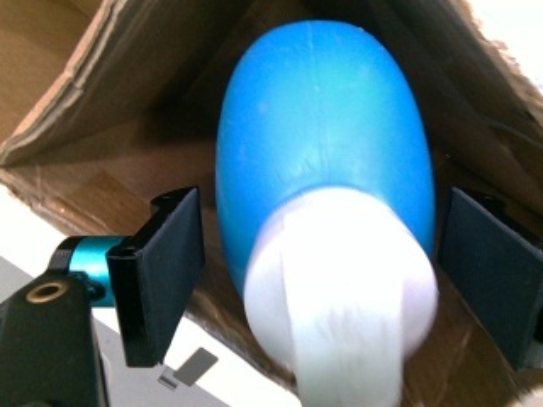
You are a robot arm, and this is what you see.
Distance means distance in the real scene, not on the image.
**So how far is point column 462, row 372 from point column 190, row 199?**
Roughly 11.4 centimeters

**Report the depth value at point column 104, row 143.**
Roughly 12.7 centimeters

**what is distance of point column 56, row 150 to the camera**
Roughly 10.5 centimeters

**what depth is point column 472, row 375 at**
Roughly 12.5 centimeters

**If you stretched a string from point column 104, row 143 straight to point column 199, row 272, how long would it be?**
Roughly 5.9 centimeters

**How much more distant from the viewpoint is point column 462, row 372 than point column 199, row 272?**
Roughly 2.7 centimeters

